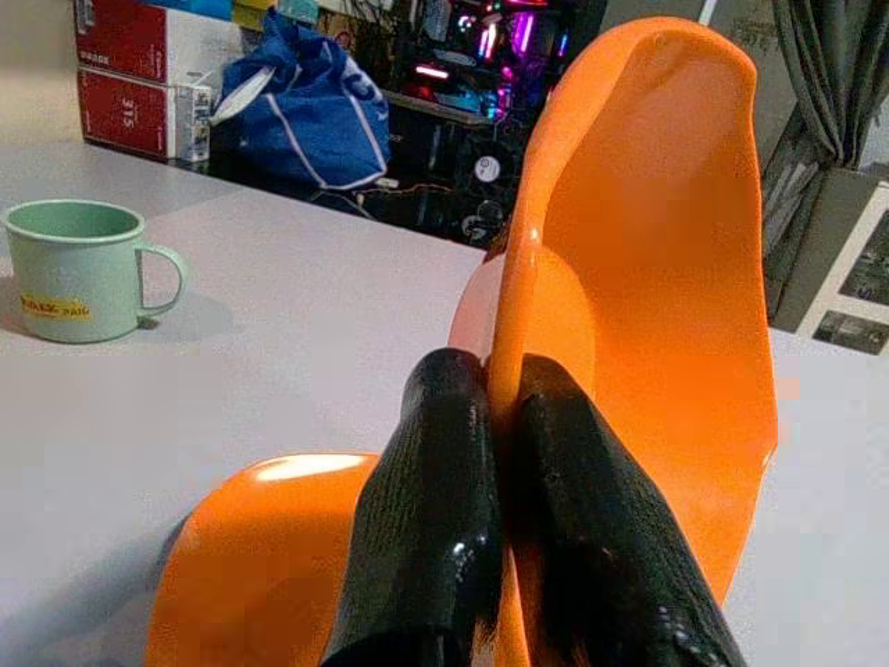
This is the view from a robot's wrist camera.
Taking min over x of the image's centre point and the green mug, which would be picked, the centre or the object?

the object

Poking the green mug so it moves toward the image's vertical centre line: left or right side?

left

